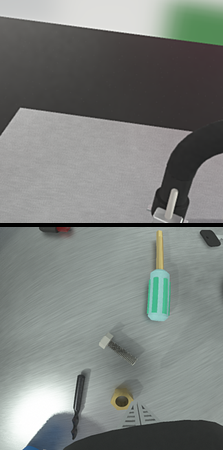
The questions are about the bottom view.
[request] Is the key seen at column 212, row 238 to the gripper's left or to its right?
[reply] Right
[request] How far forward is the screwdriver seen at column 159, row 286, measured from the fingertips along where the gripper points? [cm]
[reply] 1.6 centimeters
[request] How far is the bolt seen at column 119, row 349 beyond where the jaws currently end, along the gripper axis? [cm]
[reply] 2.1 centimeters
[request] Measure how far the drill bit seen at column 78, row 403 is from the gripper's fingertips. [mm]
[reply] 61 millimeters
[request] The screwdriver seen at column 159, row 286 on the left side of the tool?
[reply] Nope
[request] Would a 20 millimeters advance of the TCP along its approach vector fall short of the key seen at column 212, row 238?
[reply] Yep
